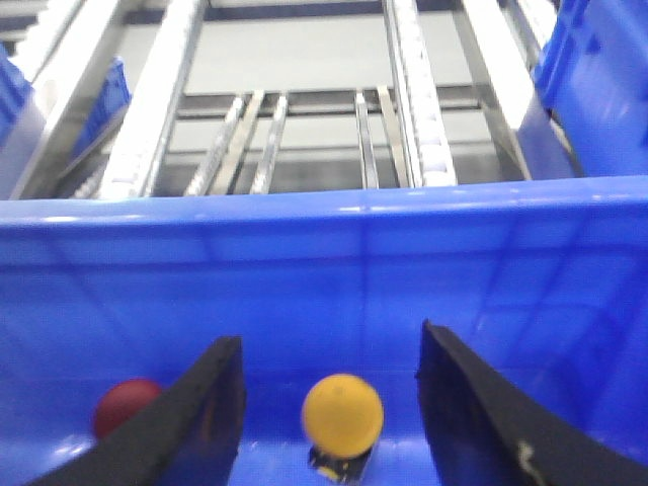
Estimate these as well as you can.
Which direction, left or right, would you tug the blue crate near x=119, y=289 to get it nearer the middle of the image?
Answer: right
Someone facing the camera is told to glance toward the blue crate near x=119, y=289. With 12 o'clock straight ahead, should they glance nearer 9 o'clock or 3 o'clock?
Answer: 3 o'clock
